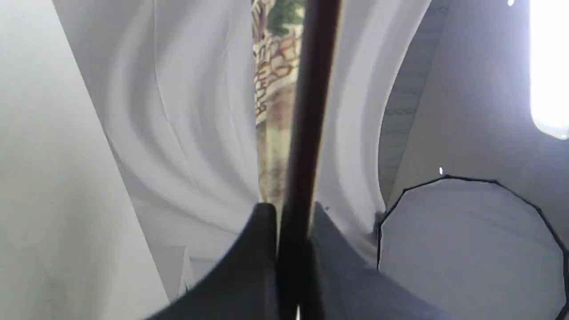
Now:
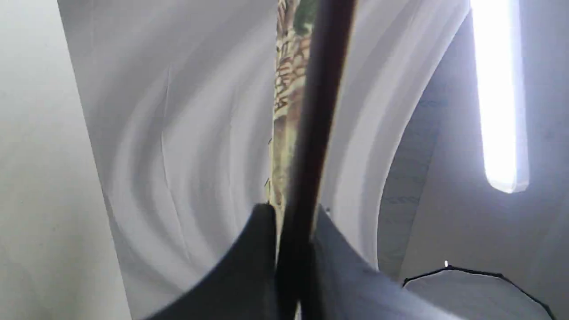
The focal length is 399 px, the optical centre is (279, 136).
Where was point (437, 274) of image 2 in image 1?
[435, 183]
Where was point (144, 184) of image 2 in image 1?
[142, 116]
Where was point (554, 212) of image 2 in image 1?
hidden
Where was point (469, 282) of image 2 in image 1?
[465, 189]
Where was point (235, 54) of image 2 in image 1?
out of view
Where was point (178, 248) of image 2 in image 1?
[183, 175]
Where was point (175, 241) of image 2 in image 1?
[180, 169]
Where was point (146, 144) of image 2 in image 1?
[139, 75]
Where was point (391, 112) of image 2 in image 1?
[394, 27]
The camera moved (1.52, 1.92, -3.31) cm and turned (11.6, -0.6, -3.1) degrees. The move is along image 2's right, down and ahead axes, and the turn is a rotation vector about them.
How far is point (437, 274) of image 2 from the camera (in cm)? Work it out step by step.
Same point in image 1: (435, 183)
Lens distortion: small
With the camera's turn undone = (435, 183) rotated by (-11.6, 0.6, 3.1) degrees = (442, 278)
Parallax in x = 442 - 437 = 5 px, too small to triangulate
Depth ≈ 216.7 cm
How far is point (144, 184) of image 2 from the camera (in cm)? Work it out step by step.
Same point in image 1: (142, 116)
Lens distortion: small
With the camera's turn undone = (142, 116) rotated by (-11.6, 0.6, 3.1) degrees = (145, 190)
Parallax in y = 190 - 184 = 6 px, too small to triangulate
Depth ≈ 141.5 cm
